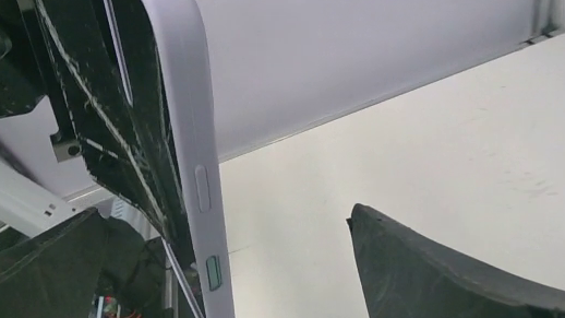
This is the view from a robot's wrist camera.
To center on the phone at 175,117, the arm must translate left.
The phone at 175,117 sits 10.8 cm from the camera.
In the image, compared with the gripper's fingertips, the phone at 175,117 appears higher.
